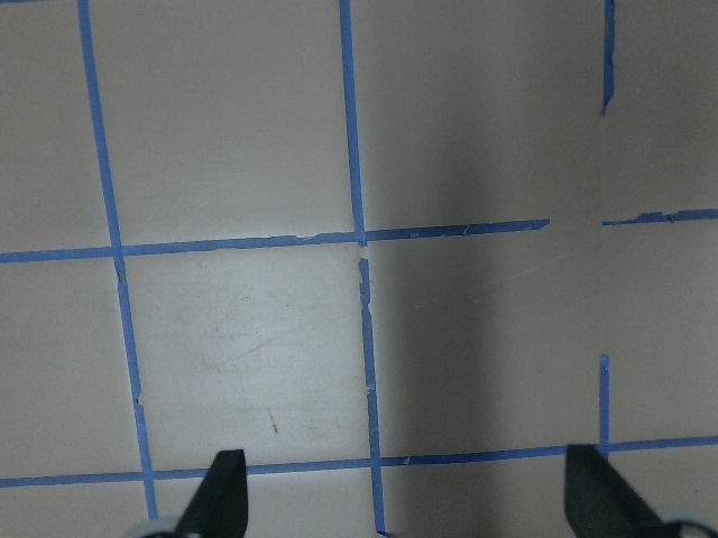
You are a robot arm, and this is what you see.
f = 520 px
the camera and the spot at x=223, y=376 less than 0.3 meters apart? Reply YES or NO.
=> NO
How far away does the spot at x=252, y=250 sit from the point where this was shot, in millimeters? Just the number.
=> 512
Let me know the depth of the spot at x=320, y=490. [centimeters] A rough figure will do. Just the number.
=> 55
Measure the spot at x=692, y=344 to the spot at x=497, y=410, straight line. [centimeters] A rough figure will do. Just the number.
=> 21
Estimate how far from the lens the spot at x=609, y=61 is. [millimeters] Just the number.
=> 487
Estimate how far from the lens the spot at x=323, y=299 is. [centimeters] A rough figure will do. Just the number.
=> 52
